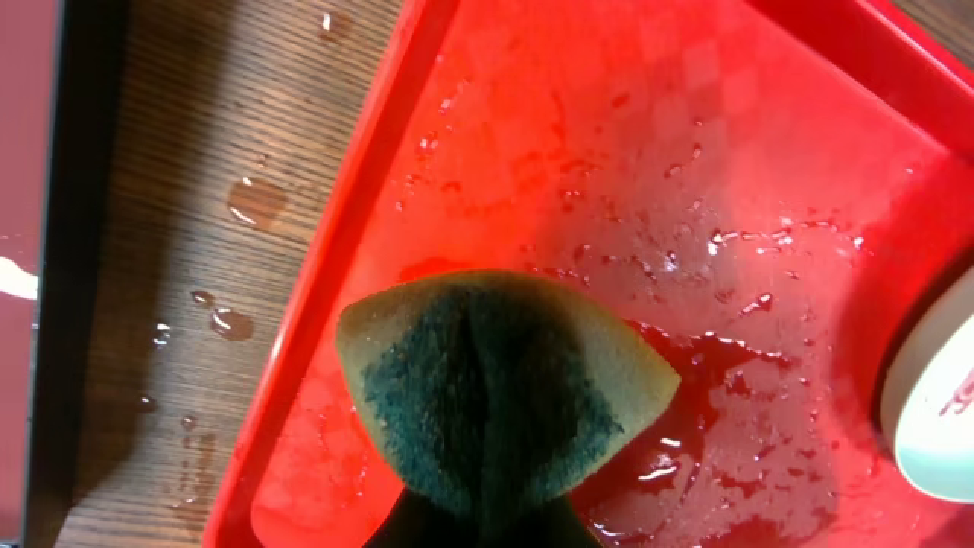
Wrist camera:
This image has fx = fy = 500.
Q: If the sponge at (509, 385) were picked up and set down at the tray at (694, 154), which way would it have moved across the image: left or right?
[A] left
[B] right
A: B
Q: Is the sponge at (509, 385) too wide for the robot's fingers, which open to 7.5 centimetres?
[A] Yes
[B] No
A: B
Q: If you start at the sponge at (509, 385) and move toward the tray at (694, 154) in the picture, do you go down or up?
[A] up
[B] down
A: A
